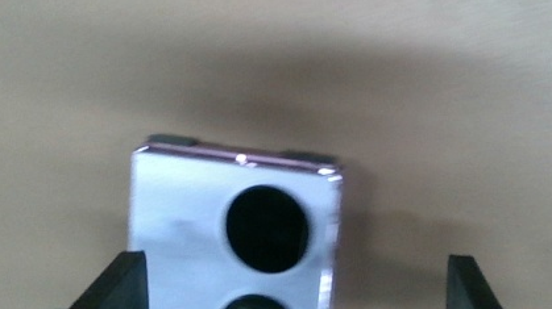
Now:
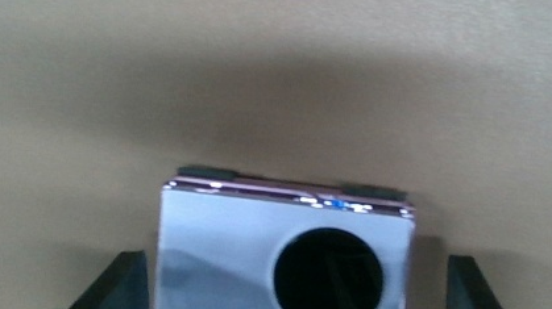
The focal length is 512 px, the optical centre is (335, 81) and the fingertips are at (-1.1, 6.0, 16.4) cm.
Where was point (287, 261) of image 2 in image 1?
[234, 213]
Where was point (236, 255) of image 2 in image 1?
[192, 208]
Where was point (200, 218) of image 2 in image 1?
[164, 177]
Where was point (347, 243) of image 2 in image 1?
[282, 199]
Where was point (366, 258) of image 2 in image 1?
[299, 211]
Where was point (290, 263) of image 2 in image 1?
[237, 215]
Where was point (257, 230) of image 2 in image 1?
[208, 187]
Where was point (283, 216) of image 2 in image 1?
[228, 175]
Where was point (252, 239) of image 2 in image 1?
[204, 195]
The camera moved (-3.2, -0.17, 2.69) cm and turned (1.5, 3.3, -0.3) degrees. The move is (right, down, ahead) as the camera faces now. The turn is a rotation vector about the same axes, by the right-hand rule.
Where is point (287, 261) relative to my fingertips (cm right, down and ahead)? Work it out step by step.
Match in image 1: (234, 213)
Lens distortion: small
With the camera's turn undone = (234, 213) rotated by (-1.5, -3.3, 0.3) degrees = (201, 229)
Disparity in x = 201 − 287 = -86 px
Pixels from centre = 201 − 335 = -134 px
Depth = (focal length × move right − pixels from centre × move ahead) / disparity = (512 × (-3.2) − (-134) × 2.69) / (-86) = (-1638.4 − (-360.46)) / (-86) = -1277.94 / (-86) = 14.9 cm
Right of the camera = (x − centre x) × depth / focal length = (287 − 335) × 14.9 / 512 = -1.4 cm
Down from the camera = (y − centre y) × depth / focal length = (261 − 81) × 14.9 / 512 = 5.2 cm
From the fingertips = (right, down, depth) − fingertips = (-1.4, 5.2, 14.9) − (-1.1, 6.0, 16.4) = (-0.3, -0.8, -1.5) cm
Between the fingers? yes
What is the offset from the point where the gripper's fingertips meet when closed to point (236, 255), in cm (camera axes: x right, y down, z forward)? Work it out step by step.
Match in image 1: (192, 208)
Lens distortion: small
With the camera's turn undone = (192, 208) rotated by (-1.5, -3.3, 0.3) degrees = (158, 224)
Disparity in x = 158 − 236 = -78 px
Pixels from centre = 158 − 335 = -177 px
Depth = (focal length × move right − pixels from centre × move ahead) / disparity = (512 × (-3.2) − (-177) × 2.69) / (-78) = (-1638.4 − (-476.13)) / (-78) = -1162.27 / (-78) = 14.9 cm
Right of the camera = (x − centre x) × depth / focal length = (236 − 335) × 14.9 / 512 = -2.9 cm
Down from the camera = (y − centre y) × depth / focal length = (255 − 81) × 14.9 / 512 = 5.1 cm
From the fingertips = (right, down, depth) − fingertips = (-2.9, 5.1, 14.9) − (-1.1, 6.0, 16.4) = (-1.8, -0.9, -1.5) cm
Between the fingers? maybe
